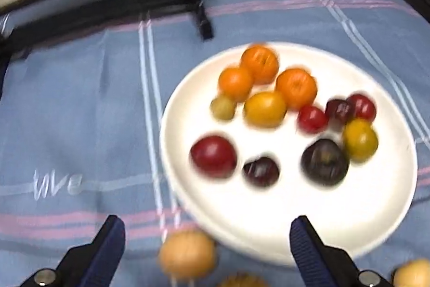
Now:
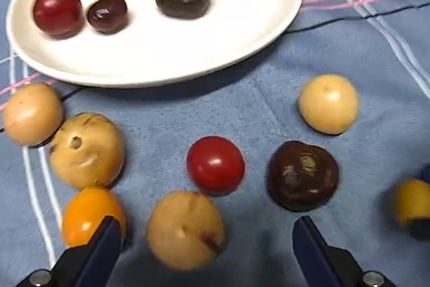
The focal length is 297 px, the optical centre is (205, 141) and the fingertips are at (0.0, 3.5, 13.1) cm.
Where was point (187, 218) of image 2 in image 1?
out of view
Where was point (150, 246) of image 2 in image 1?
out of view
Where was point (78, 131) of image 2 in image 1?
out of view
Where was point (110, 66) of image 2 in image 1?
[263, 230]
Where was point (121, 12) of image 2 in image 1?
[275, 174]
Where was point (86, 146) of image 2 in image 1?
out of view
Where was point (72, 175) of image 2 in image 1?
out of view
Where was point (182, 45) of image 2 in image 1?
[321, 219]
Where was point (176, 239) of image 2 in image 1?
out of view
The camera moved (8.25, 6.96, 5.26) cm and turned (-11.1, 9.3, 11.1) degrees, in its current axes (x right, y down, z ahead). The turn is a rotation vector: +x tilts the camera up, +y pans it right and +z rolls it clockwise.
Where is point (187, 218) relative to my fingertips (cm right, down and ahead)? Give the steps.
In image 1: out of view, so can't triangulate
Depth by eye ≈ 13.6 cm
Right of the camera = (x - centre x) * depth / focal length = (187 - 205) * 13.6 / 297 = -0.8 cm
Down from the camera = (y - centre y) * depth / focal length = (218 - 141) * 13.6 / 297 = 3.5 cm
Offset = (right, down, depth) - fingertips = (-0.8, 3.5, 13.6) - (0.0, 3.5, 13.1) = (-0.8, 0.0, 0.5) cm
Is that point where the fingertips would close? maybe
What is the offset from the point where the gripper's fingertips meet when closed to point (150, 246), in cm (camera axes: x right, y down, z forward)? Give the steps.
In image 1: out of view, so can't triangulate
Depth by eye ≈ 14.1 cm
Right of the camera ≈ -2.8 cm
Down from the camera ≈ 5.3 cm
Offset = (right, down, depth) - fingertips = (-2.8, 5.3, 14.1) - (0.0, 3.5, 13.1) = (-2.8, 1.8, 1.0) cm
Is that point where the fingertips would close? no
